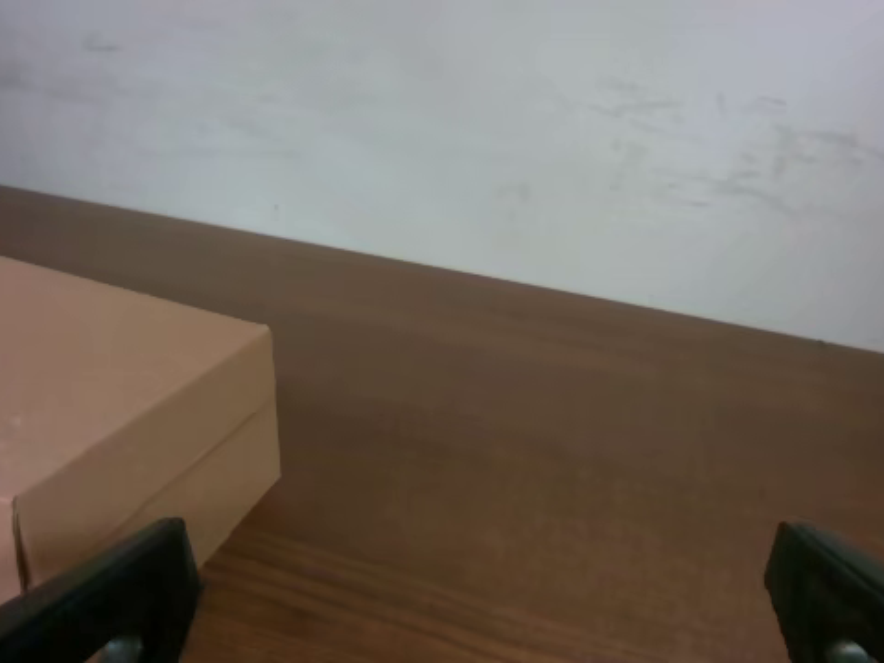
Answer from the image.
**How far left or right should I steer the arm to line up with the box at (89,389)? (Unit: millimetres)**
left by 156 millimetres

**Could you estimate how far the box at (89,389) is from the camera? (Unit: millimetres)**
roughly 231 millimetres

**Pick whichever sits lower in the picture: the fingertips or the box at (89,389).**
the fingertips

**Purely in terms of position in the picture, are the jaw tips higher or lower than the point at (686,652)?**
higher

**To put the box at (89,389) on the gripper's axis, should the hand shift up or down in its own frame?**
down

